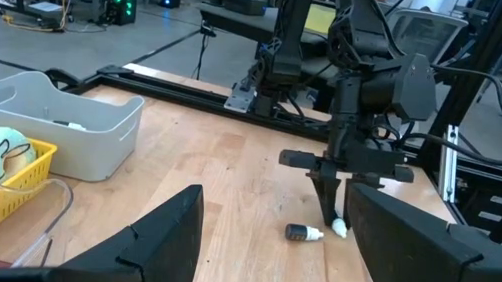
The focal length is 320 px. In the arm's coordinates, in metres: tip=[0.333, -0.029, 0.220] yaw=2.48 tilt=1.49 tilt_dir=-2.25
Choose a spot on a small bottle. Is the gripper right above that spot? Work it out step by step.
Small bottle: at (298, 233)
Spot straight below the gripper: below the picture
Offset right in the picture ≈ 0.106 m
Offset up in the picture ≈ 0.232 m
Picture right, in the arm's axes = (cos(yaw), sin(yaw)) = (cos(2.48), sin(2.48)) = (-0.789, 0.614)
Picture up, in the arm's axes = (-sin(yaw), cos(yaw)) = (-0.614, -0.789)
Move = offset right × picture right + offset up × picture up = 0.106 × (-0.789, 0.614) + 0.232 × (-0.614, -0.789) = (-0.226, -0.118) m
New position = tip + move = (0.333, -0.029) + (-0.226, -0.118) = (0.107, -0.147) m
Length of the move = √((-0.226)² + (-0.118)²) = 0.255 m
Lined up (within 0.02 m)? 0.255 ≥ 0.02, so no
